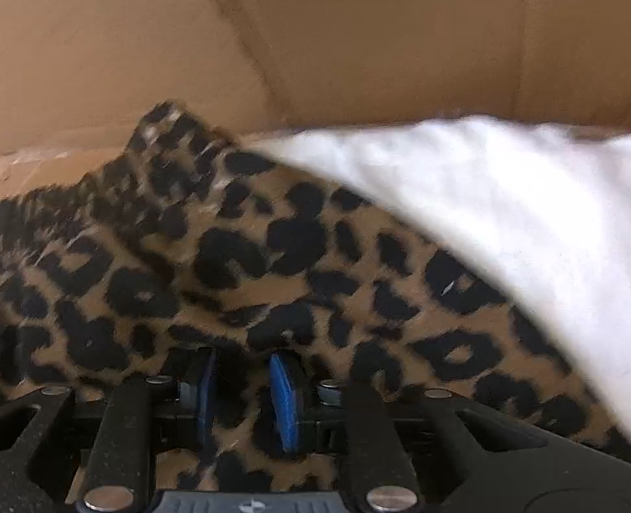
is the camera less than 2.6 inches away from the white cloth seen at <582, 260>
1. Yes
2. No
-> 2
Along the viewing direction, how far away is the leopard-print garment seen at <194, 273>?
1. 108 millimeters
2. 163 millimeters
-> 2
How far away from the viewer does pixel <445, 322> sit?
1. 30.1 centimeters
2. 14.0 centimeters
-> 2
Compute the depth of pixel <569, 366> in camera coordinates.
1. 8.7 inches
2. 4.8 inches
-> 2
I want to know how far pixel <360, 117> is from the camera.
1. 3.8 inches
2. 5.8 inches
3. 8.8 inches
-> 3
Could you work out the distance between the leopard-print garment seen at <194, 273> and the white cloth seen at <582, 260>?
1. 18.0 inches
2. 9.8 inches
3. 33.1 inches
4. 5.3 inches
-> 4
